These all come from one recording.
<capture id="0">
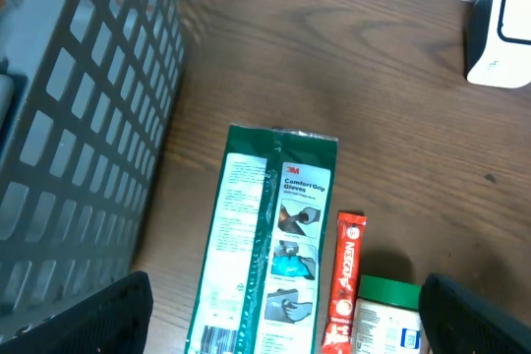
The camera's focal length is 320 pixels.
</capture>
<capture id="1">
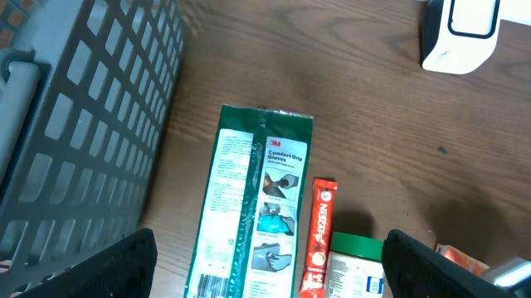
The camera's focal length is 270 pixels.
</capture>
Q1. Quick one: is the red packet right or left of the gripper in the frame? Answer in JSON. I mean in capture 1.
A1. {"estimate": "right"}

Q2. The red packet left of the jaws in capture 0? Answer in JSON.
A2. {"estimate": false}

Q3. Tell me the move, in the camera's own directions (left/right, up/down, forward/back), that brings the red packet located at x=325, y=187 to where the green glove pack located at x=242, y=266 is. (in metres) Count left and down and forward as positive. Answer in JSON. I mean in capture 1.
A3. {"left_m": 0.113, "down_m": 0.094, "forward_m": -0.039}

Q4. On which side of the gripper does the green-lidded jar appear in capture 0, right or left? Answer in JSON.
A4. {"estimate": "right"}

